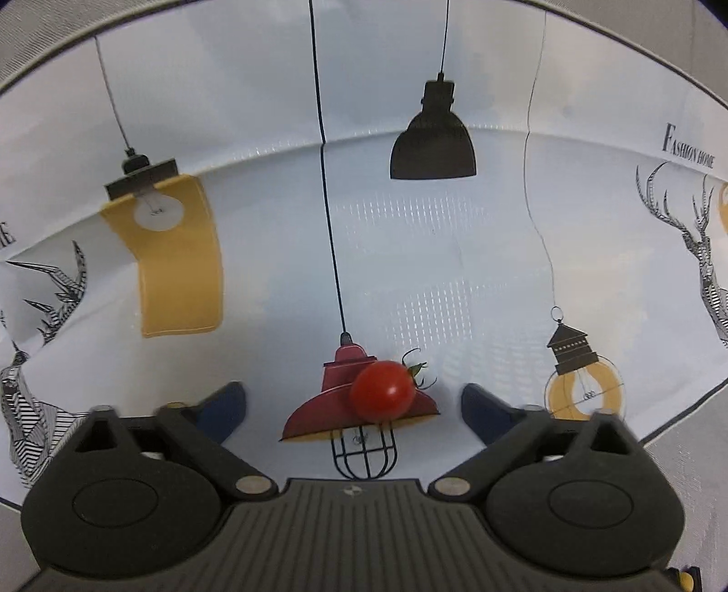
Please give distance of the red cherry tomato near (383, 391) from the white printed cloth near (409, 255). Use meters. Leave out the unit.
0.085

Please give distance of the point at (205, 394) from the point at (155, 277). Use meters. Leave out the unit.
0.080

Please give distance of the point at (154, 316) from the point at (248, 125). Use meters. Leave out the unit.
0.127

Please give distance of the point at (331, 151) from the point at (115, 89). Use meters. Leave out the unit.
0.123

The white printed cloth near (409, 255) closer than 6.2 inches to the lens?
No

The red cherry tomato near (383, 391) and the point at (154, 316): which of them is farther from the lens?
point at (154, 316)

